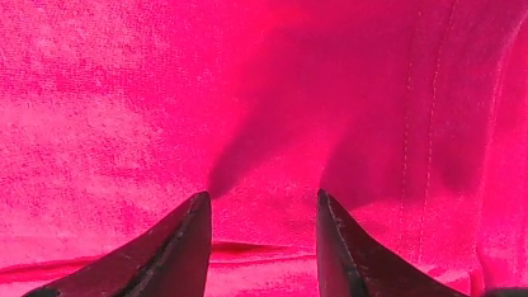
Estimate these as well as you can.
Query: In this picture, the red cloth @ (93,52) is left of the gripper or right?
(a) left (b) right
Result: a
Query: how far in front of the tool tip is the red cloth @ (93,52), along the approach
(a) 3.3 cm (b) 2.1 cm
Result: b
